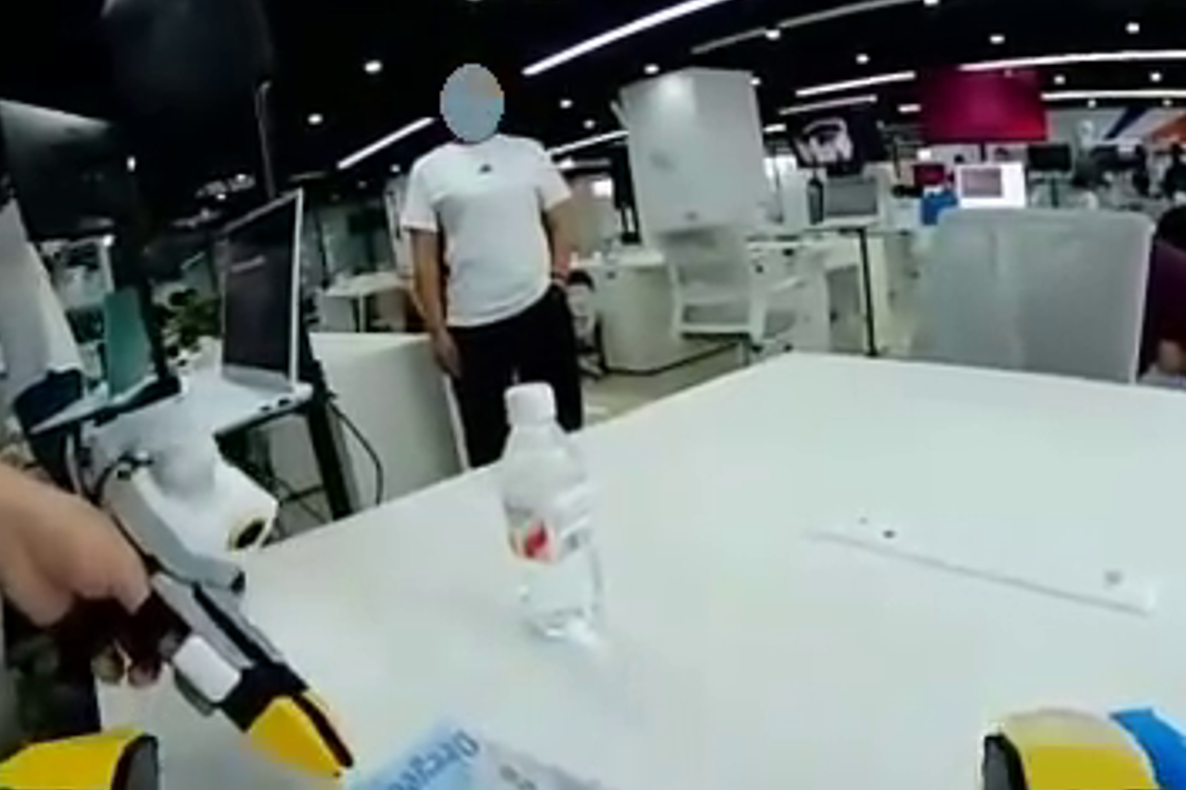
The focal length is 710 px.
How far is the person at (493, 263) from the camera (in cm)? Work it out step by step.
Actual size ≈ 45.7 cm
Endpoints: (412, 270), (569, 257)
Apparent size = √((569 - 412)² + (270 - 257)²) = 158 px
Depth = focal length × actual size / apparent size = 710 × 45.7 / 158 = 205.4 cm
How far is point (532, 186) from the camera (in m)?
1.962
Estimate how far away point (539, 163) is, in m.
1.993
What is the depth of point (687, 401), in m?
1.051
